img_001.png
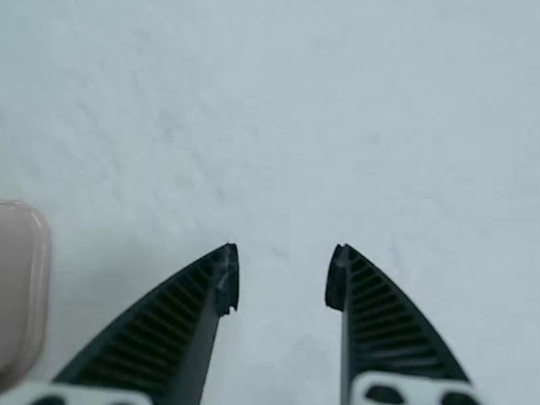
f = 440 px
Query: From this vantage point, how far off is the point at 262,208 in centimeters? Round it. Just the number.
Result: 20
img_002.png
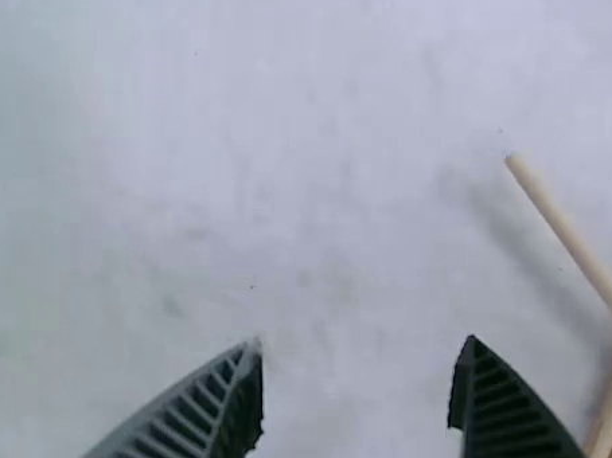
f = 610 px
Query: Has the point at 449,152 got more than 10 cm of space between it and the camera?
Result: Yes.
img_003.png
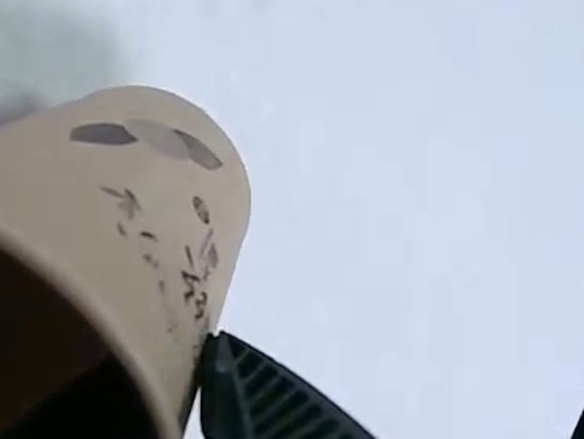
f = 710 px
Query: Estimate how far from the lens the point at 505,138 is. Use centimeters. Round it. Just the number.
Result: 29
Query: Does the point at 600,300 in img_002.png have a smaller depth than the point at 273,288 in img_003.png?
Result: Yes.
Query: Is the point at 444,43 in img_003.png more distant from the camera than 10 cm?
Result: Yes.
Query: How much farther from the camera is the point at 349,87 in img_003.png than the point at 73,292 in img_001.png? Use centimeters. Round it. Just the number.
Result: 3
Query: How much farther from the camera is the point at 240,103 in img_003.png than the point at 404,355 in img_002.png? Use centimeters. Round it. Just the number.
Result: 5
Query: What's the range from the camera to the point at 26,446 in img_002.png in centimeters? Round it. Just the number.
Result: 16
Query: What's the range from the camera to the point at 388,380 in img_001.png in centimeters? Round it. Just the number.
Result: 8
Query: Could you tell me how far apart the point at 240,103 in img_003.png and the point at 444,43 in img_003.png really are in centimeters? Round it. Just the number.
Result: 9
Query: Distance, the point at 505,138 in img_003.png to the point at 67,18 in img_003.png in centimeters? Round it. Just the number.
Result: 18
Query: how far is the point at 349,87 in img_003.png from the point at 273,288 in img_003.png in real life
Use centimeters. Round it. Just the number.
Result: 7
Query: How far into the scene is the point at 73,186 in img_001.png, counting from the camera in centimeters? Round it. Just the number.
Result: 20
